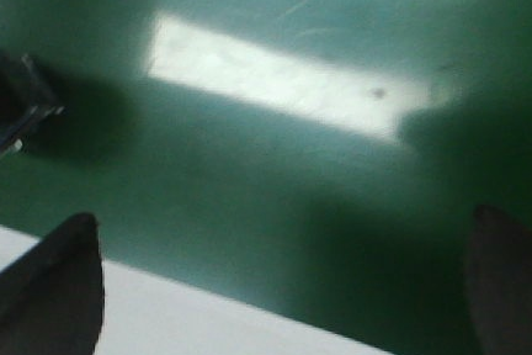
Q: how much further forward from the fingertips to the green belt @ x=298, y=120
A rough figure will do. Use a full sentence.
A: Ignoring sideways offset, the green belt @ x=298, y=120 is ahead of the fingertips along the gripper's pointing direction by 11 cm.
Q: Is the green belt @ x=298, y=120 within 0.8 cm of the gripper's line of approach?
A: No.
